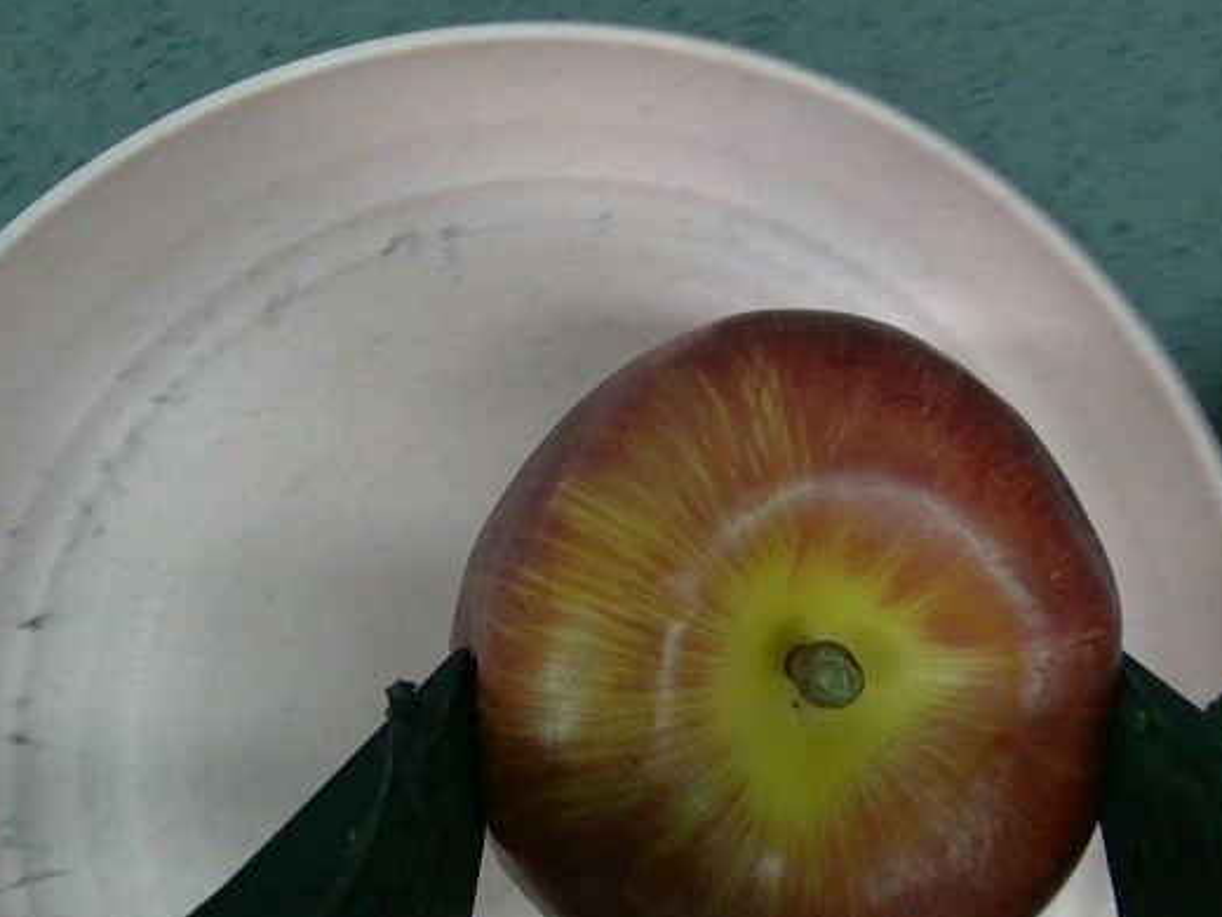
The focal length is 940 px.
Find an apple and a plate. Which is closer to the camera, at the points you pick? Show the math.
Apple: pixel (790, 619), depth ~ 9.0 cm
Plate: pixel (257, 365), depth ~ 15.7 cm
Comparison: 9.0 < 15.7
Closer to the camera: apple
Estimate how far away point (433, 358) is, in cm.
16.3
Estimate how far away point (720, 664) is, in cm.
8.8
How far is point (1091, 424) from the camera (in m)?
0.167
